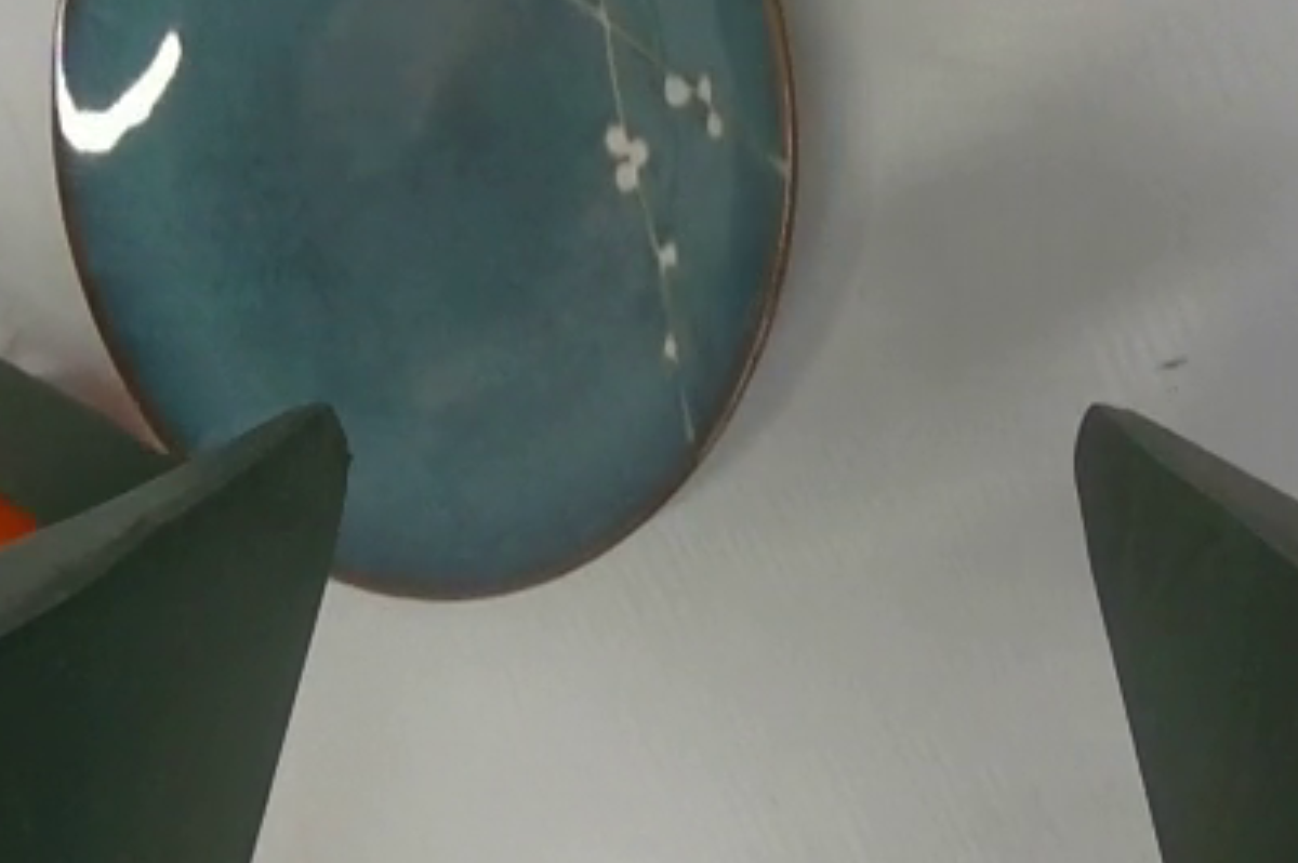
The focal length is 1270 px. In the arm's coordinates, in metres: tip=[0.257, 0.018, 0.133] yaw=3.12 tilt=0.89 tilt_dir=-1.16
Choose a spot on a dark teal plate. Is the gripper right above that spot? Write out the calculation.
Dark teal plate: at (426, 134)
Going straight down, the gripper lands at: (981, 321)
Error right in the picture ≈ -0.135 m
Error up in the picture ≈ 0.038 m
Picture right, in the arm's axes = (cos(yaw), sin(yaw)) = (cos(3.12), sin(3.12)) = (-1.000, 0.022)
Picture up, in the arm's axes = (-sin(yaw), cos(yaw)) = (-0.022, -1.000)
Move = error right × picture right + error up × picture up = -0.135 × (-1.000, 0.022) + 0.038 × (-0.022, -1.000) = (0.134, -0.041) m
Goal = tip + move = (0.257, 0.018) + (0.134, -0.041) = (0.391, -0.023) m
Distance to move = √(0.134² + (-0.041)²) = 0.140 m
Lined up (within 0.02 m)? 0.140 ≥ 0.02, so no
